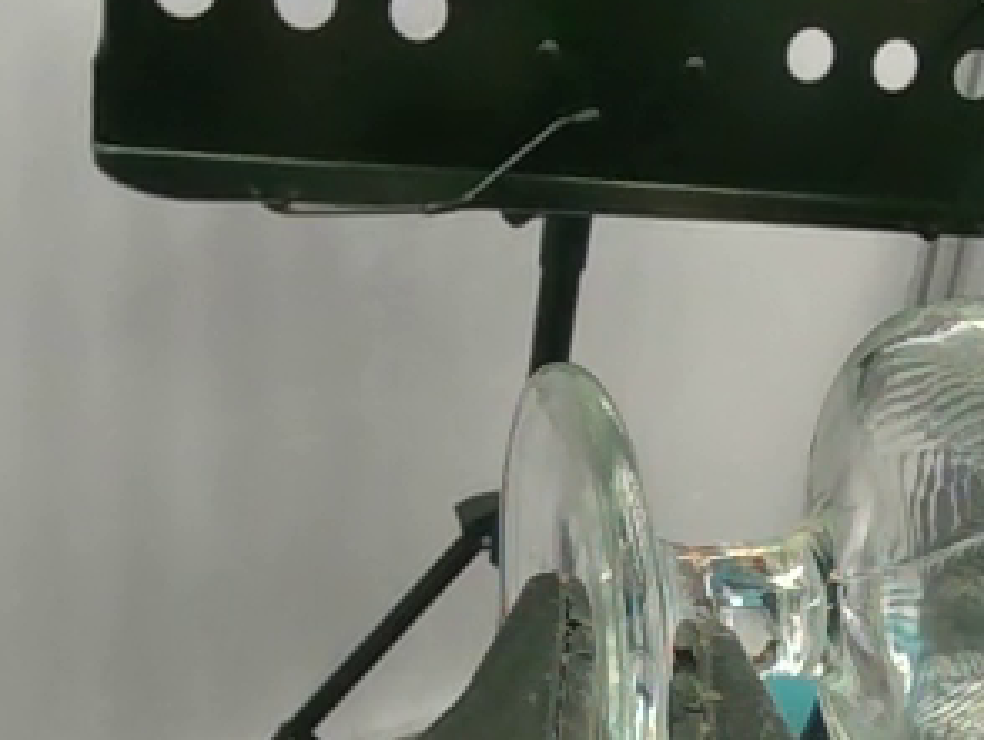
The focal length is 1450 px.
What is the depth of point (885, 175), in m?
0.655
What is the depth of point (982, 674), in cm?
14.4
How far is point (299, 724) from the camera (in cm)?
73.3
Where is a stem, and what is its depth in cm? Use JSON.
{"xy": [758, 584], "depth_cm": 15.2}
